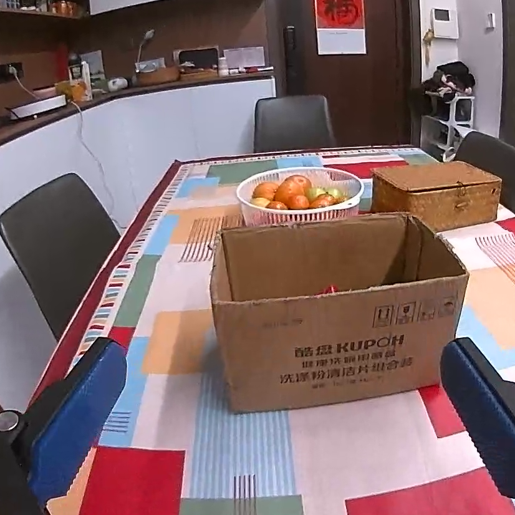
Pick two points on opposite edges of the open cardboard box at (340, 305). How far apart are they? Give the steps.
True size ~ 20.3 cm
Edges: (333, 220), (349, 401)
Size in the image = sqrt((349 - 333)**2 + (401 - 220)**2) = 182 px
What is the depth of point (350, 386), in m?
0.36
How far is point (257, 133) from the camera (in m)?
1.81
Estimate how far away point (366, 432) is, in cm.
34.1
